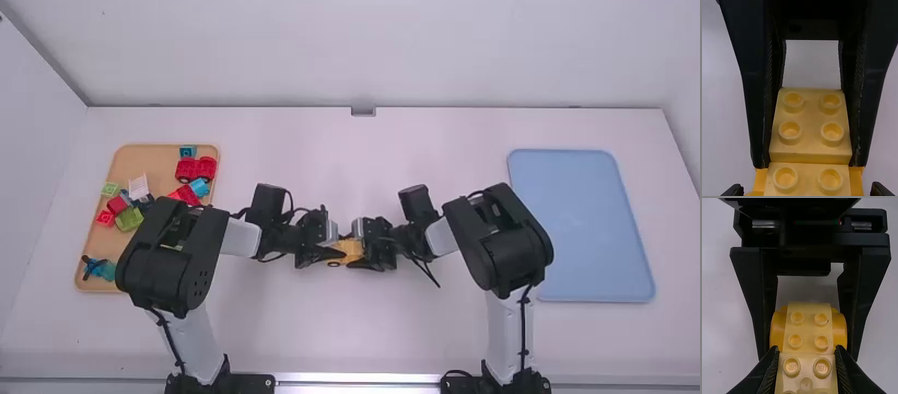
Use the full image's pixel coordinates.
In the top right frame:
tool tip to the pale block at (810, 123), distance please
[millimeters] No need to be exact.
37 mm

